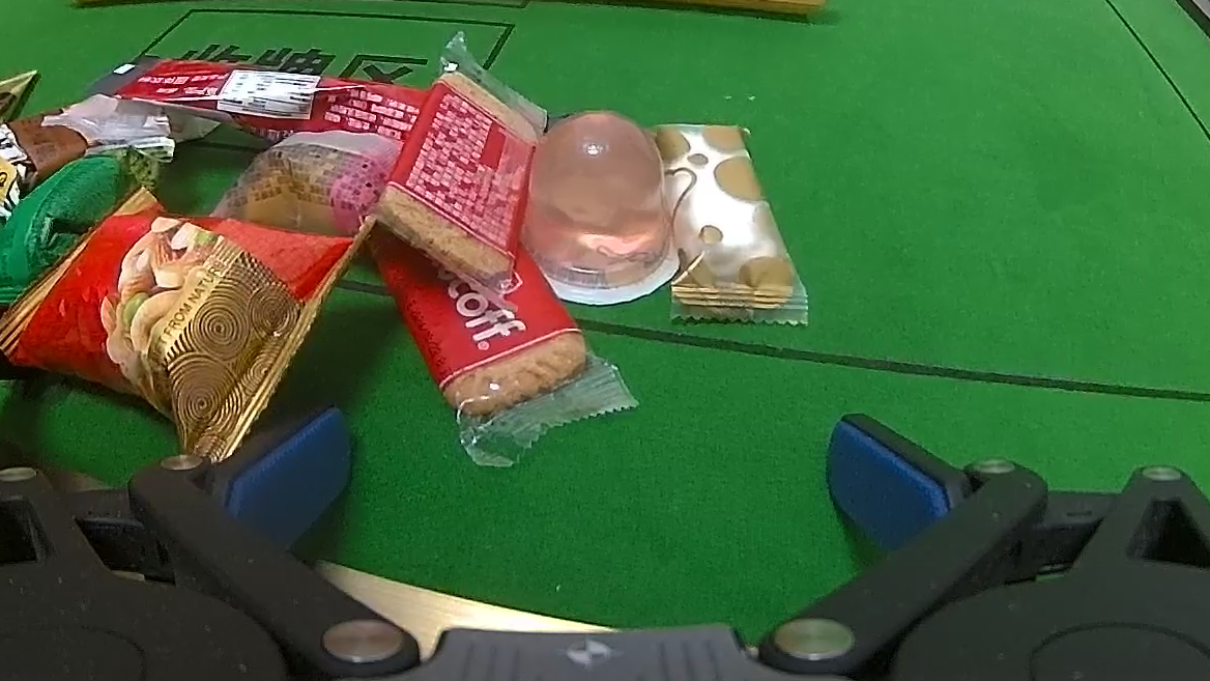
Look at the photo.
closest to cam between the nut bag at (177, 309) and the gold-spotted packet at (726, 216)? The nut bag.
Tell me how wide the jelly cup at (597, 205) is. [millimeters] 36 millimeters.
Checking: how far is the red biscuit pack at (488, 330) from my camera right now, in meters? 0.173 meters.
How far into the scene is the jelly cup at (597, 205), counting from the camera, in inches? 7.3 inches.
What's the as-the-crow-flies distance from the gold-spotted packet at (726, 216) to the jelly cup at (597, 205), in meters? 0.034 meters.
